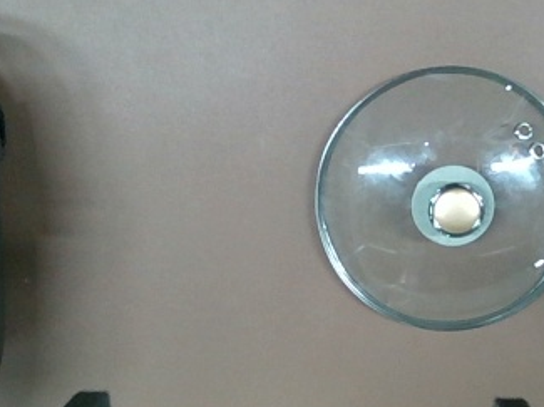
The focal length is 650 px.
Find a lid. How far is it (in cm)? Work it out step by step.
Location: (451, 180)
Edge pixels: (450, 67), (450, 329)
Apparent span = 329 - 67 = 262 px
Physical span ≈ 23.9 cm
Depth = focal length * physical span / apparent span = 650 * 23.9 / 262 = 59.3 cm
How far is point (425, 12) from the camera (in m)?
0.567
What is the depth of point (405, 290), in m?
0.603
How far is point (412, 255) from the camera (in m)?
0.598
